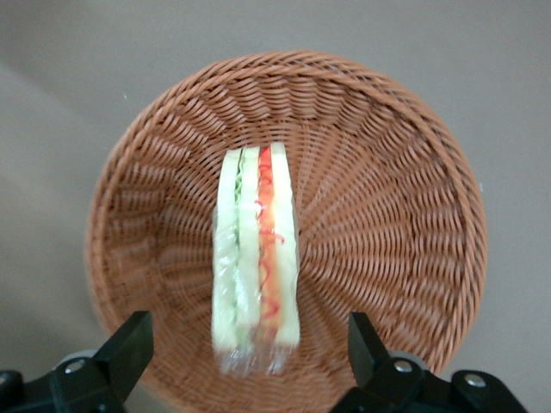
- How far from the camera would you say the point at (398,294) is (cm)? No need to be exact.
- Somewhere near 29 cm.
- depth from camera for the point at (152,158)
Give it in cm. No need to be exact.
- Looks like 25 cm.
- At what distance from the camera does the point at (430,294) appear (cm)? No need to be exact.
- Somewhere near 27 cm.
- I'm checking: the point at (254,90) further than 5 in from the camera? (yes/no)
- yes
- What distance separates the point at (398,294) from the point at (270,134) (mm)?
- approx 176 mm
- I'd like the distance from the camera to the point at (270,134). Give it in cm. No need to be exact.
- Somewhere near 28 cm.
